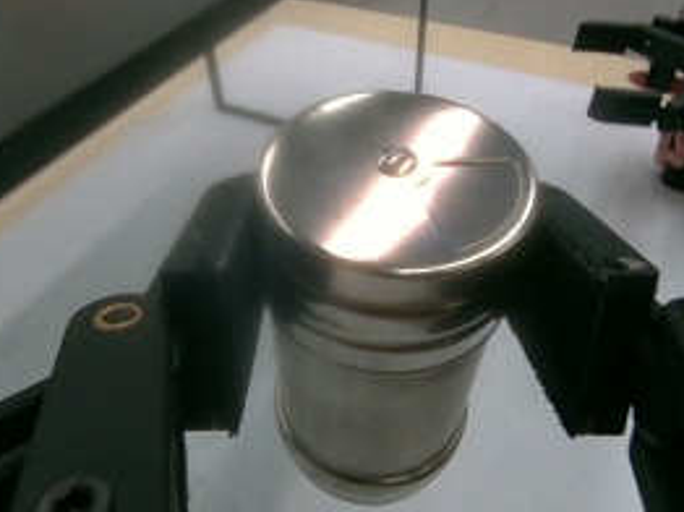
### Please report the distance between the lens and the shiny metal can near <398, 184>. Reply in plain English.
The camera is separated from the shiny metal can near <398, 184> by 8.1 cm.

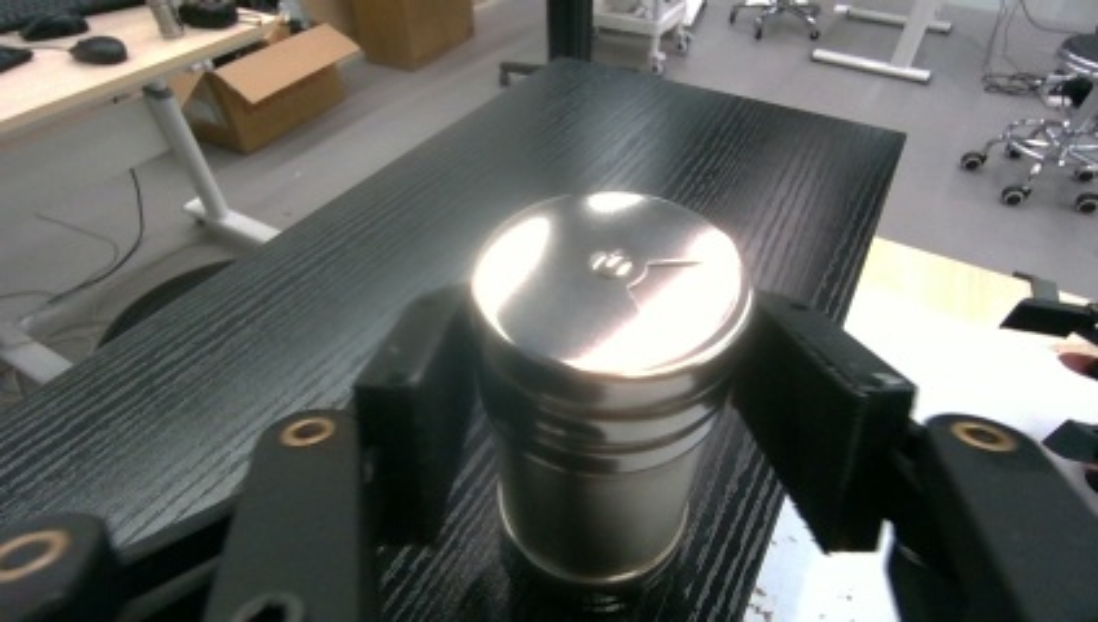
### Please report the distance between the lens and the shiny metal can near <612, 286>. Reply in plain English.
The camera is separated from the shiny metal can near <612, 286> by 8.1 cm.

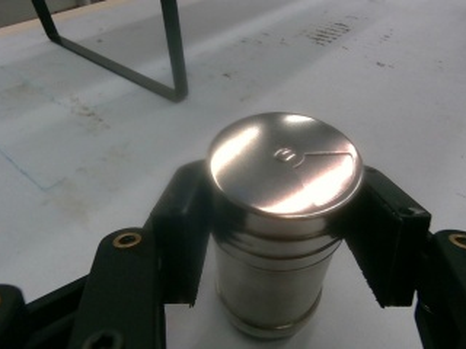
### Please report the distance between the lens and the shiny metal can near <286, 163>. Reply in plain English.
The camera is separated from the shiny metal can near <286, 163> by 8.1 cm.

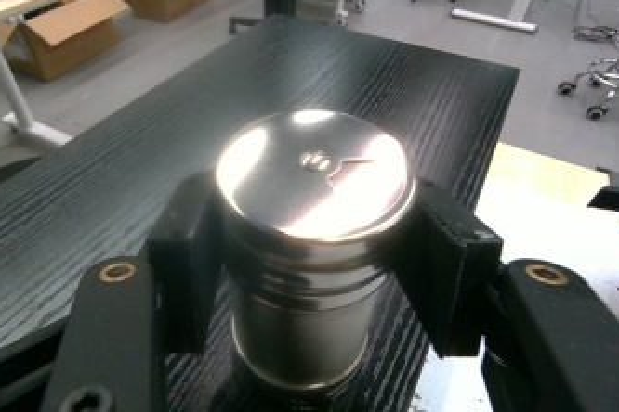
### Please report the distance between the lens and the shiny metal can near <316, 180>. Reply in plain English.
The camera is separated from the shiny metal can near <316, 180> by 8.0 cm.

